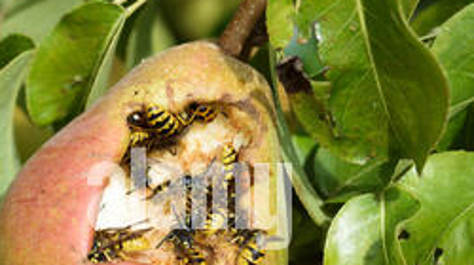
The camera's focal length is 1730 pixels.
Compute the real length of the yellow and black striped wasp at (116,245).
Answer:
1.5 centimeters
